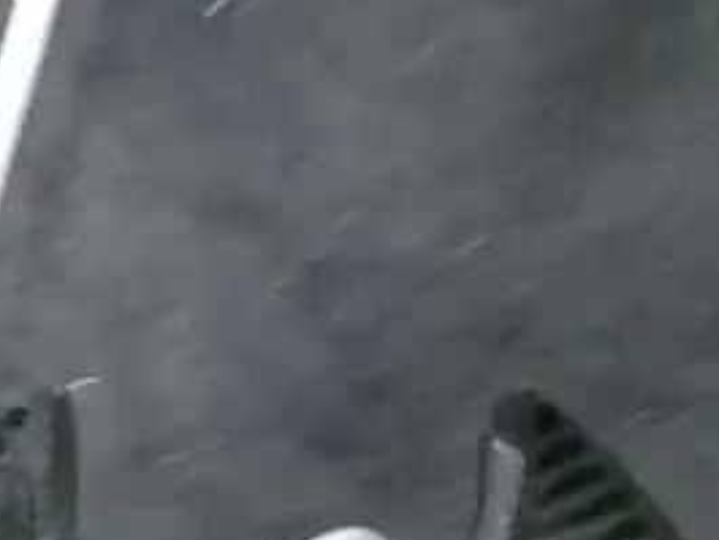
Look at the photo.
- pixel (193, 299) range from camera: 15.3 cm
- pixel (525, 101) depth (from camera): 14.6 cm
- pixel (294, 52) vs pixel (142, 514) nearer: pixel (294, 52)
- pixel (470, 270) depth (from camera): 15.4 cm
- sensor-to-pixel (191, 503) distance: 16.6 cm
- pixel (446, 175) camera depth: 14.9 cm
